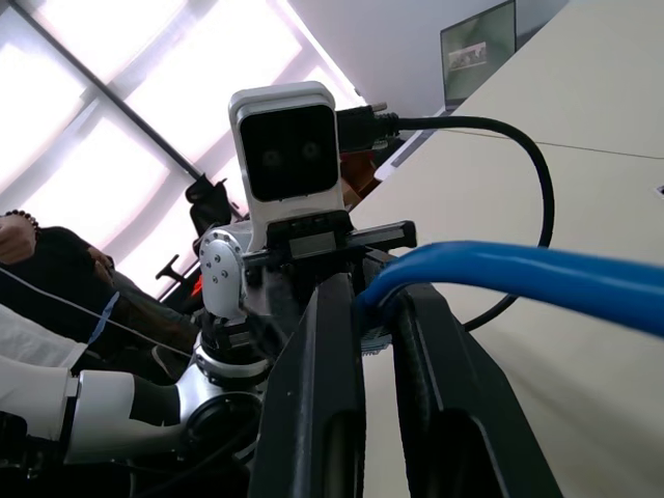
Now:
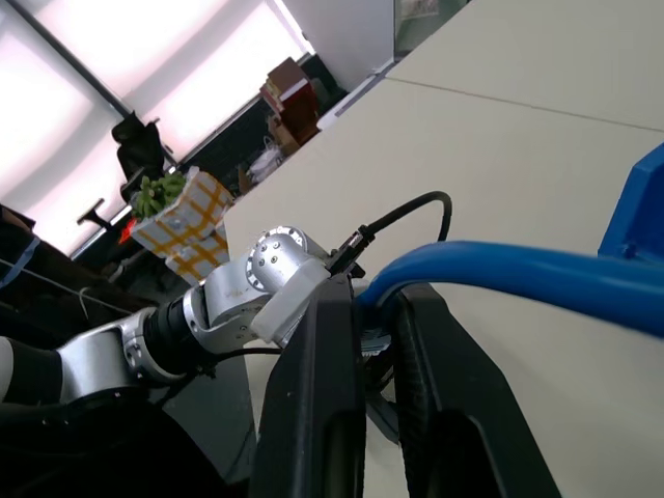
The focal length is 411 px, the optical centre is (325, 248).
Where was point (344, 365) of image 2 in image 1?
on the gripper
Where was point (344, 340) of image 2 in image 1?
on the gripper
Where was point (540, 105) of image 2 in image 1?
[600, 146]
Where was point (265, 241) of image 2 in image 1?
hidden
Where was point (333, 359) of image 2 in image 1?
on the gripper
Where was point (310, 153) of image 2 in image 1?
[371, 204]
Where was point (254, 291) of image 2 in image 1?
hidden
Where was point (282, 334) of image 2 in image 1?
hidden
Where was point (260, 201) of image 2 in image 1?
hidden
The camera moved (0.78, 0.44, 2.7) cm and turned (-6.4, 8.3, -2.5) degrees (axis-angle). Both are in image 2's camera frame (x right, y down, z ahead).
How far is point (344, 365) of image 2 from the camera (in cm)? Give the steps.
Match in image 1: it moves with the camera, so can't triangulate
Estimated depth ≈ 6.5 cm
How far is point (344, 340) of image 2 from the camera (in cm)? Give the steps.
Match in image 1: it moves with the camera, so can't triangulate
Estimated depth ≈ 7.0 cm
